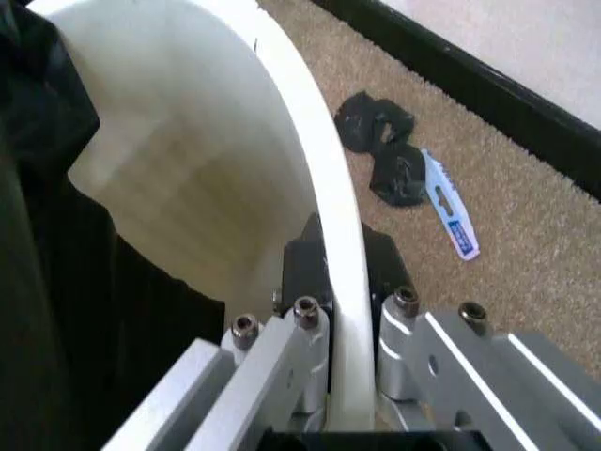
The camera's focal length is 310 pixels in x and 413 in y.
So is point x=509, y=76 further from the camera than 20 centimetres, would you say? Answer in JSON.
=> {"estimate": true}
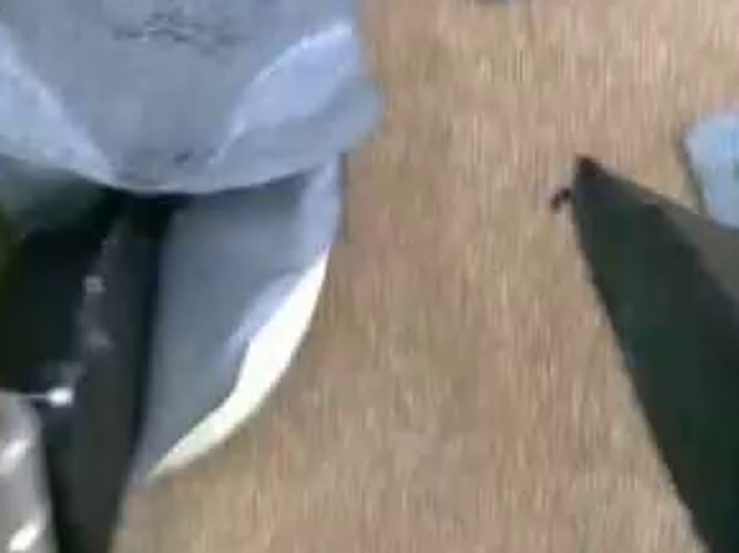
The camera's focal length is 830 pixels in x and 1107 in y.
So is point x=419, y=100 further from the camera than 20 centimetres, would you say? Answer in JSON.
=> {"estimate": true}
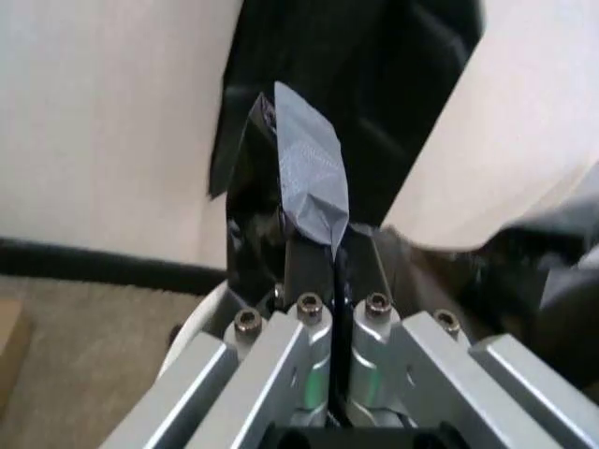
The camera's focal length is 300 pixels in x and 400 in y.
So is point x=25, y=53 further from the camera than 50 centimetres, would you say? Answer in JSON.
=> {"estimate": false}
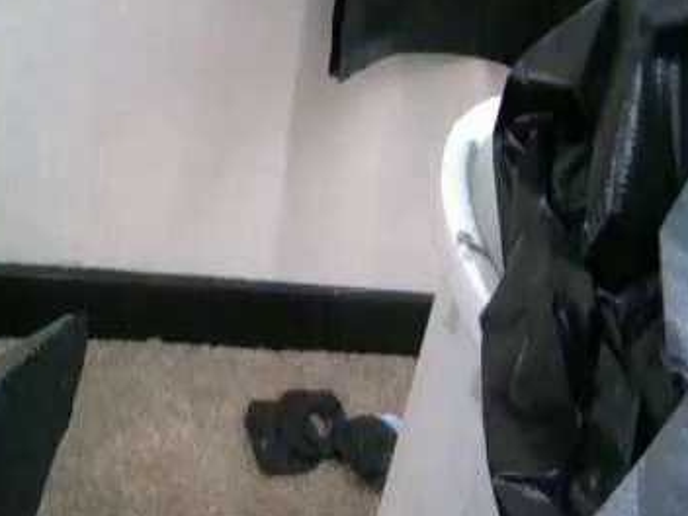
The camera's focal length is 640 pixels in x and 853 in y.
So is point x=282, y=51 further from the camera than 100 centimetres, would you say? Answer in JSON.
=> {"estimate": false}
